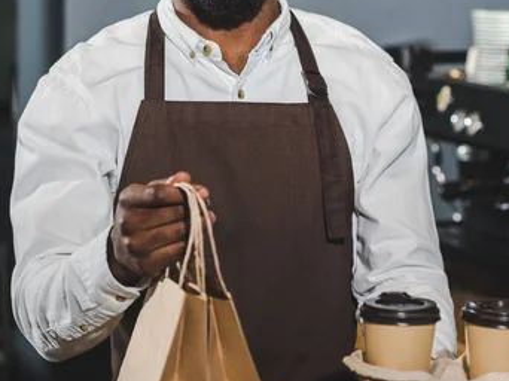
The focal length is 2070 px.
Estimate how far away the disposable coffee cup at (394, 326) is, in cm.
205.3
